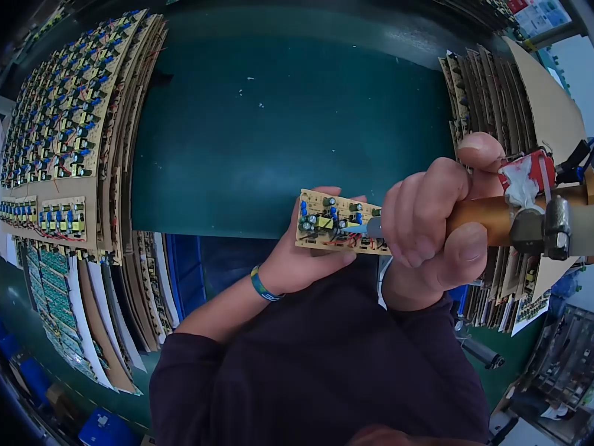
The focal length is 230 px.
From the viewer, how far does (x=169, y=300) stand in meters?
0.714

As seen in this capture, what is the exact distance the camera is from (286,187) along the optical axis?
0.311 m

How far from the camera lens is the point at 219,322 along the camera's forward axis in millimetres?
289

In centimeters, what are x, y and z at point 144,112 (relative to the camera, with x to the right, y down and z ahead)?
(-25.7, -17.9, 28.2)

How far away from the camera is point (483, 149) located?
6.4 cm

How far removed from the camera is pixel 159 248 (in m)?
0.693

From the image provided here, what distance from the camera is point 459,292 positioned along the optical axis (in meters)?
0.904

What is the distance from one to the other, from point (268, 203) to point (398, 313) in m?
0.239

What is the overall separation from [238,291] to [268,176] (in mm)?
161

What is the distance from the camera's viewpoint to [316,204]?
24.7 centimetres

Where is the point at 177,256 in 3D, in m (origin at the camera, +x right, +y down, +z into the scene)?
(-0.445, 0.123, 0.759)

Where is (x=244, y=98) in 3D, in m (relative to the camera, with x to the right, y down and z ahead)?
(-0.081, -0.184, 0.300)

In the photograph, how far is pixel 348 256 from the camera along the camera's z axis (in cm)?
24.9

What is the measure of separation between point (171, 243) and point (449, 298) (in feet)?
2.613

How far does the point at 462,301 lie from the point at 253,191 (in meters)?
1.188

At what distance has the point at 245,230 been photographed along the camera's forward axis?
0.318 meters
